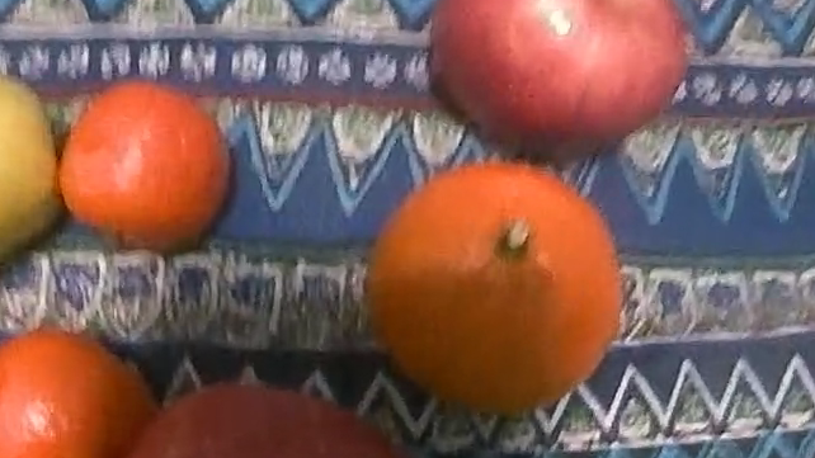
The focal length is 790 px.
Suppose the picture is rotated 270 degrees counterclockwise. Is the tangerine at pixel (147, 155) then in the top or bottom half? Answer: top
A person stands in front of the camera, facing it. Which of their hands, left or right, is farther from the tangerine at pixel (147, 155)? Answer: left
